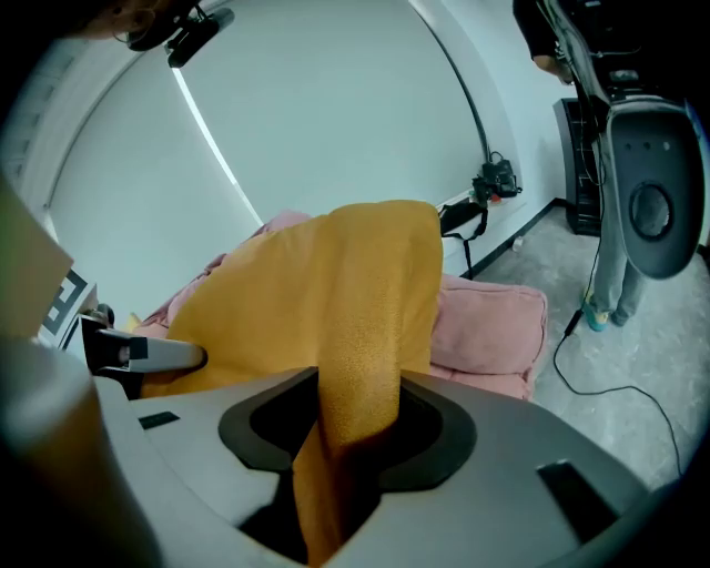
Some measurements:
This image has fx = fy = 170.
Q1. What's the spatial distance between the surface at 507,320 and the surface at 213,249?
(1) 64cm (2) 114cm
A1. (2)

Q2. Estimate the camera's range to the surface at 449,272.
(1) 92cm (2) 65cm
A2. (1)

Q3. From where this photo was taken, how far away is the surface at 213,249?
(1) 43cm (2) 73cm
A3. (2)

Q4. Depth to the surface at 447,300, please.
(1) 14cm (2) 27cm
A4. (2)

